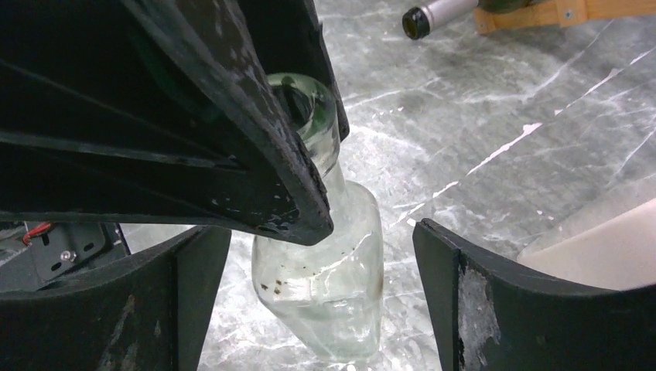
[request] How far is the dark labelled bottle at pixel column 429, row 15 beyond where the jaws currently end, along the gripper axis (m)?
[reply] 0.229 meters
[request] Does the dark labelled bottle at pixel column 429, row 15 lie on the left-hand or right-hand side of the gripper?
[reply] Right
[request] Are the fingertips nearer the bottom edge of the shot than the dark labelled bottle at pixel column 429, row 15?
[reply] Yes
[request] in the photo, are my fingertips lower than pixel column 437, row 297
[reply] No
